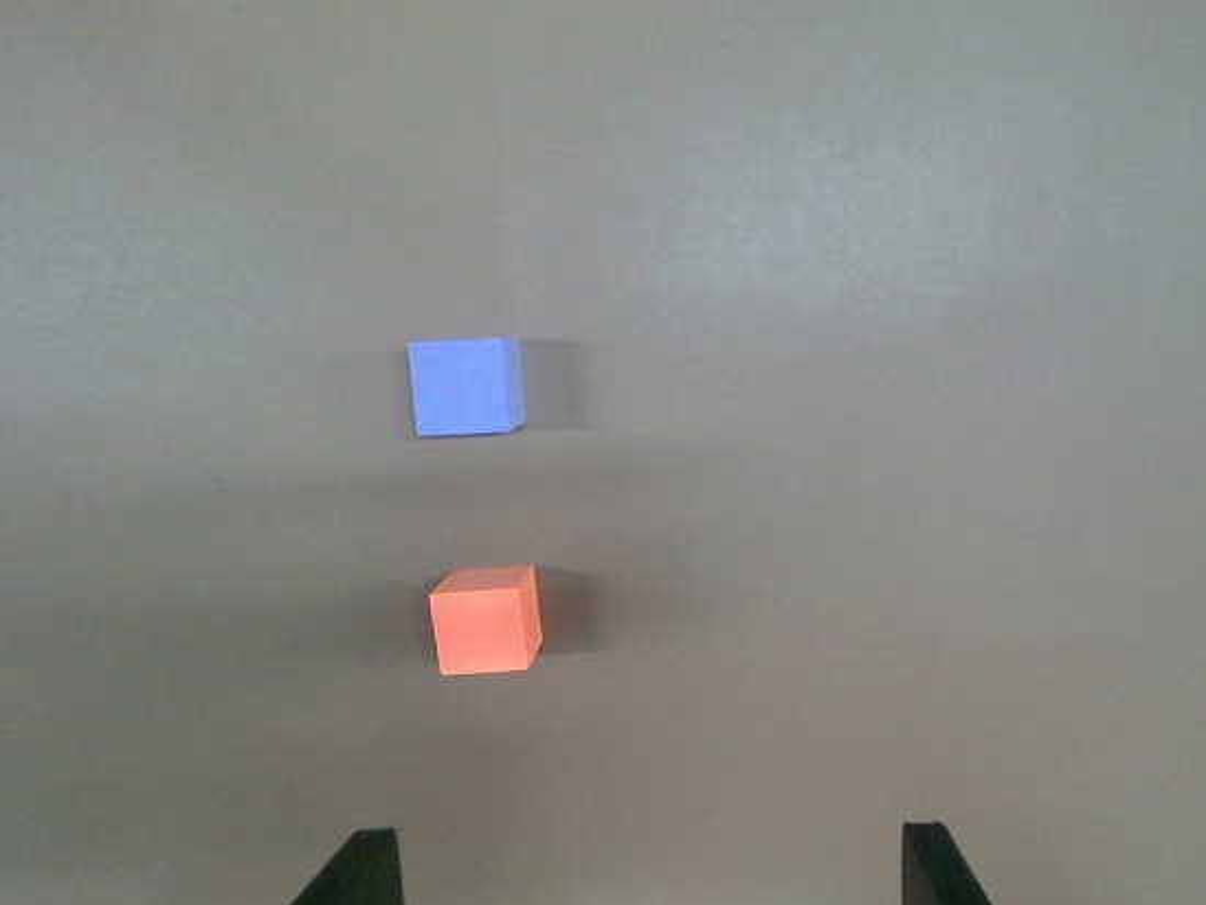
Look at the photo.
To fit around the blue block @ [466, 383], the fingers should spread 71 mm.
Width-wise, the orange block @ [486, 616] comes in at 72 mm.
The orange block @ [486, 616] sits 589 mm from the camera.
